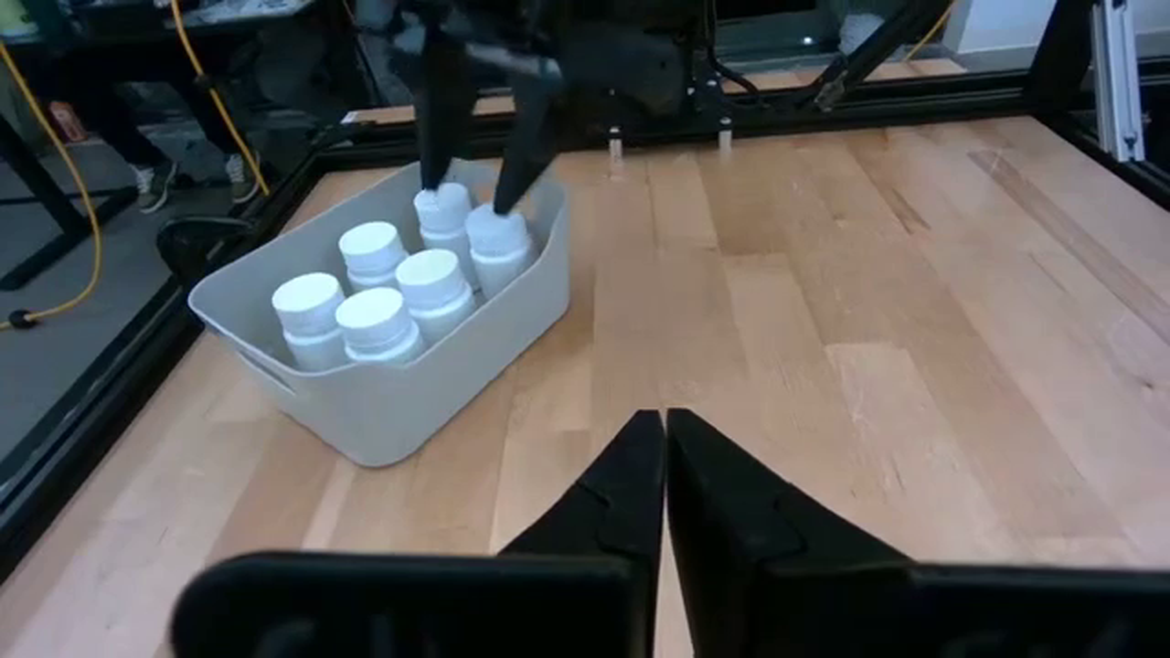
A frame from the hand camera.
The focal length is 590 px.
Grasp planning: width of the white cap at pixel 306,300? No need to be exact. It measures about 3 cm.
